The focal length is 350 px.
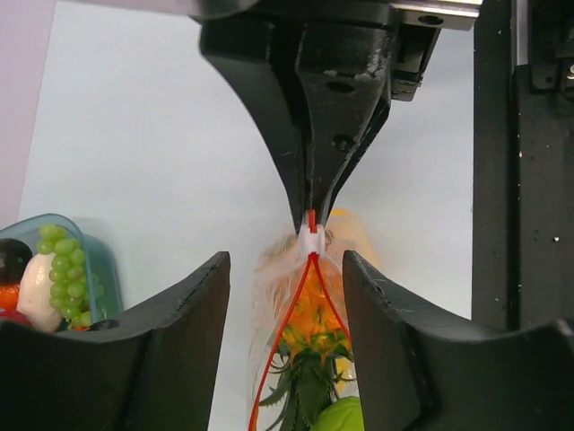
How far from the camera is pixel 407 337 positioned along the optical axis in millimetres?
67

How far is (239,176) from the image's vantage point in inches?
18.30

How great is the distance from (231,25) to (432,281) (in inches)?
13.58

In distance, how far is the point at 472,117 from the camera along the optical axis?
0.387 meters

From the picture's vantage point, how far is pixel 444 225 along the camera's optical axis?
0.375 meters

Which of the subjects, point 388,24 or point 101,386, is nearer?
point 101,386

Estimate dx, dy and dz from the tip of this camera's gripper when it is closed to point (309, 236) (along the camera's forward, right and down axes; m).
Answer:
(0.031, 0.014, -0.005)

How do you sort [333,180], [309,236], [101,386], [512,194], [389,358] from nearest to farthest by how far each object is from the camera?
[101,386], [389,358], [333,180], [309,236], [512,194]

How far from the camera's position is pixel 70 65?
608mm

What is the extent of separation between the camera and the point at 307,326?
0.811 ft

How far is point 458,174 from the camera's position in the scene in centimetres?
38.0

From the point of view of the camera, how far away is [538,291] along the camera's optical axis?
0.335 meters

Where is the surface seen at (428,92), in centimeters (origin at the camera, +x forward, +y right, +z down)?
(40.6, 16.6, -14.0)

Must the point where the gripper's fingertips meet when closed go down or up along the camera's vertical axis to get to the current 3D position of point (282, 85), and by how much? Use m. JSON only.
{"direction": "up", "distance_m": 0.059}

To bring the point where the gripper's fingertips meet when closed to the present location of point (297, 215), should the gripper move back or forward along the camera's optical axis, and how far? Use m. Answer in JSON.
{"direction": "forward", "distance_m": 0.025}

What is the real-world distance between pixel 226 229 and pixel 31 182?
388 millimetres

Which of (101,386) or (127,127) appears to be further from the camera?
(127,127)

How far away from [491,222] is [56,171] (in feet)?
2.115

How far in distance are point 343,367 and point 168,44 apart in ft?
1.729

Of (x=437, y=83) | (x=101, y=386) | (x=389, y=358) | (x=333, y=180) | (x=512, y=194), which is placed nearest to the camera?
(x=101, y=386)

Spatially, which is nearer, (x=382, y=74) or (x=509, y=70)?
(x=382, y=74)

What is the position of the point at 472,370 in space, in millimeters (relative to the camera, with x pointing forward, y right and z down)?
(47, 26, 22)

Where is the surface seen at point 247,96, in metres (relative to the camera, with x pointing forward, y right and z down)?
(0.125, -0.014, -0.042)

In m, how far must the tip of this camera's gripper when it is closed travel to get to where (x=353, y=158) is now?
0.065

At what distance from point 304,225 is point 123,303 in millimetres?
412

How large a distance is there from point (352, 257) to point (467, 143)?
318mm

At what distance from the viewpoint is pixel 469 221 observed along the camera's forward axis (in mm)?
369
